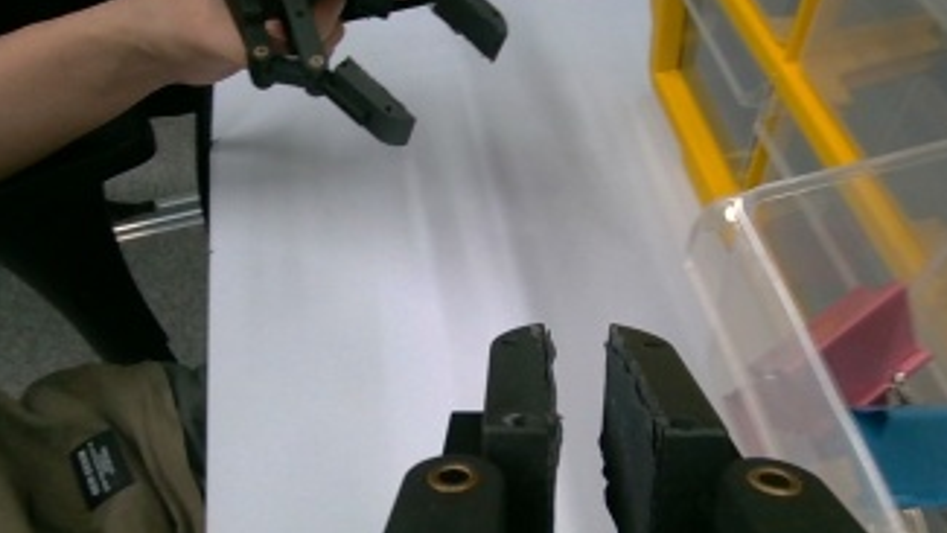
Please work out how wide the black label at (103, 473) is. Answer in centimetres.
Width-wise, the black label at (103, 473) comes in at 2.8 centimetres.

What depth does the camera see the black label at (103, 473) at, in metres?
Measured from the camera, the black label at (103, 473) is 0.393 metres away.

